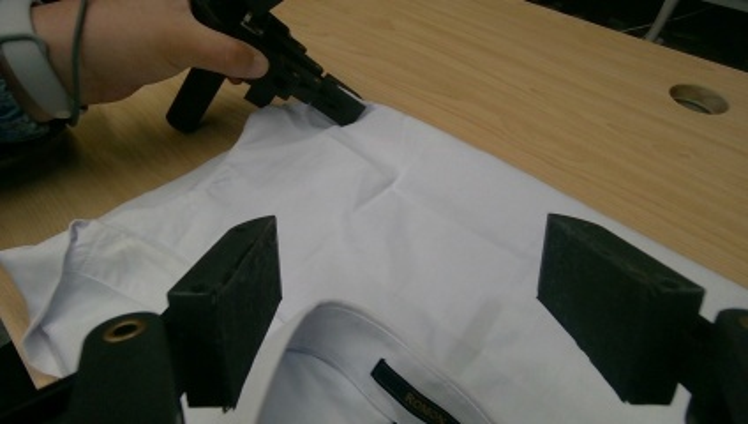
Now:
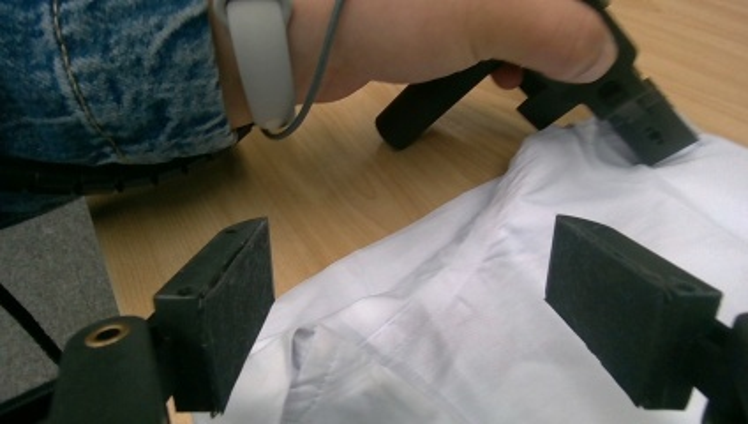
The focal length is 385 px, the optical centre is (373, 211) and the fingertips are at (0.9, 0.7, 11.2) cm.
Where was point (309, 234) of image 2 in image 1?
[117, 189]
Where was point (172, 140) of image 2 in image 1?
out of view
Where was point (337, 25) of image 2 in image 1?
[78, 53]
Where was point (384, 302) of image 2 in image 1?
[145, 210]
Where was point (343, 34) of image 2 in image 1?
[85, 58]
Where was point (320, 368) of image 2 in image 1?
[91, 237]
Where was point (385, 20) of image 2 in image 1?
[108, 49]
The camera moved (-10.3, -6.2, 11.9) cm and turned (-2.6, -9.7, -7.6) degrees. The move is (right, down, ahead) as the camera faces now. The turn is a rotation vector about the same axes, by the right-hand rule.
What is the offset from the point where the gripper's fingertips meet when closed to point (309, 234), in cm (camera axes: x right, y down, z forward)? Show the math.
Same point in image 1: (117, 189)
Lens distortion: small
Without the rotation = (117, 189) rotated by (2.6, 9.7, 7.6) degrees = (207, 147)
Parallax in x = 207 - 309 = -102 px
Pixels from centre = 207 - 373 = -166 px
Depth = (focal length * move right - pixels from centre * move ahead) / parallax = (385 * (-10.3) - (-166) * 11.9) / (-102) = (-3965.5 - (-1975.4)) / (-102) = -1990.1 / (-102) = 19.5 cm
Right of the camera = (x - centre x) * depth / focal length = (309 - 373) * 19.5 / 385 = -3.2 cm
Down from the camera = (y - centre y) * depth / focal length = (234 - 211) * 19.5 / 385 = 1.2 cm
From the fingertips = (right, down, depth) - fingertips = (-3.2, 1.2, 19.5) - (0.9, 0.7, 11.2) = (-4.1, 0.5, 8.3) cm
Is that point where the fingertips would close? no
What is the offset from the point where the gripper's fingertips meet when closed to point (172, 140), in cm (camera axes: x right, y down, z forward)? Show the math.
Same point in image 1: out of view, so can't triangulate
Estimated depth ≈ 14.4 cm
Right of the camera = (x - centre x) * depth / focal length = (172 - 373) * 14.4 / 385 = -7.5 cm
Down from the camera = (y - centre y) * depth / focal length = (140 - 211) * 14.4 / 385 = -2.7 cm
From the fingertips = (right, down, depth) - fingertips = (-7.5, -2.7, 14.4) - (0.9, 0.7, 11.2) = (-8.4, -3.4, 3.2) cm
Is that point where the fingertips would close? no
